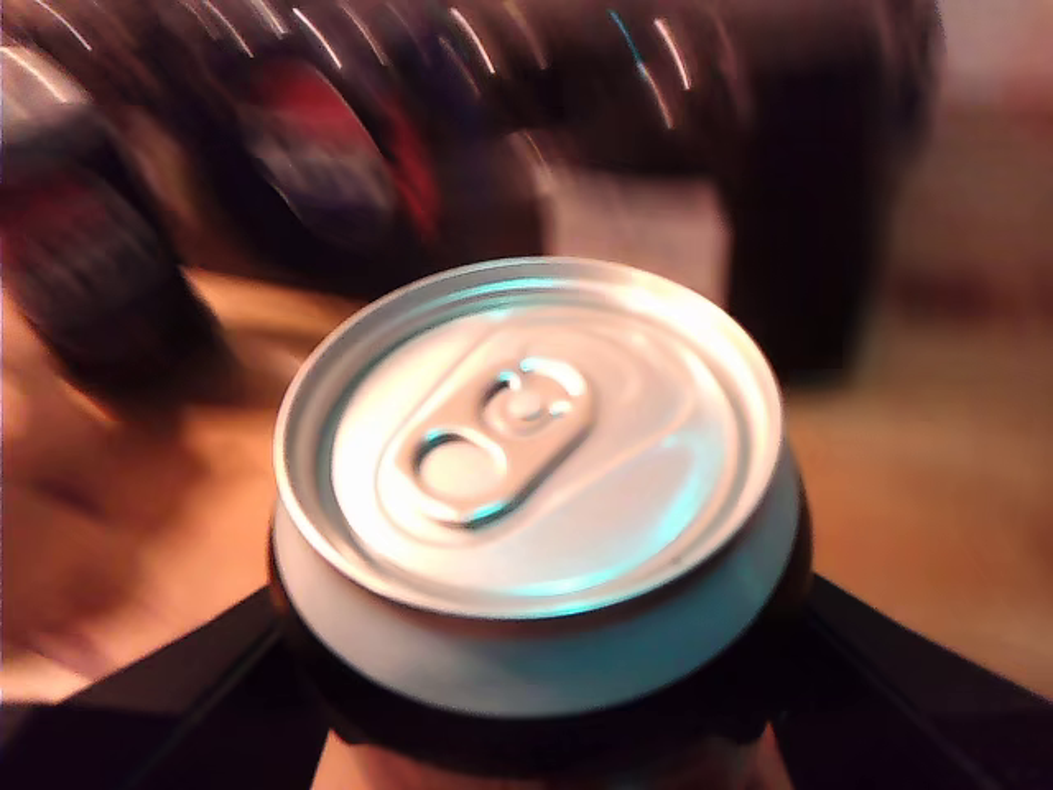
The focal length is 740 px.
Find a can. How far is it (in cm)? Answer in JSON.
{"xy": [543, 535], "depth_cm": 7.0}
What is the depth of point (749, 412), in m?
0.077
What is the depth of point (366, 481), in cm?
7.6
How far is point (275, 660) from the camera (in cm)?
9.3
